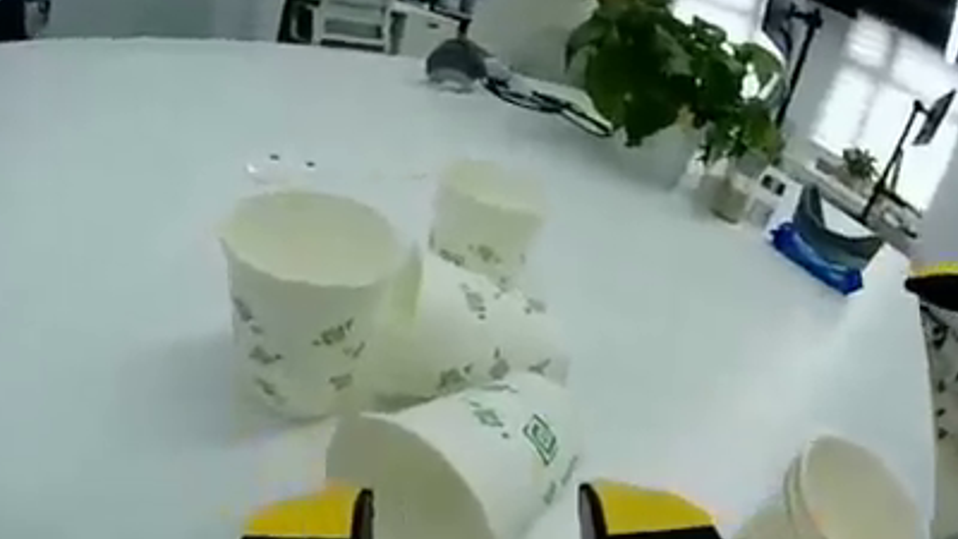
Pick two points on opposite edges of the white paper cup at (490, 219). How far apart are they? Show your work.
Real size ≈ 6.0 cm
Edge pixels: (438, 198), (533, 237)
Apparent size = √((533 − 438)² + (237 − 198)²) = 103 px
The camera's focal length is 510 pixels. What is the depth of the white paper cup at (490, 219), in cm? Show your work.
Depth = focal length × real size ÷ apparent size = 510 × 6.0 ÷ 103 = 29.7 cm
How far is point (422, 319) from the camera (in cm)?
21.2
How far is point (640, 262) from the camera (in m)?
0.48
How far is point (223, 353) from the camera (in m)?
0.23
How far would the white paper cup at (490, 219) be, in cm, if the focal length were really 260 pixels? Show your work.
Depth = focal length × real size ÷ apparent size = 260 × 6.0 ÷ 103 = 15.1 cm
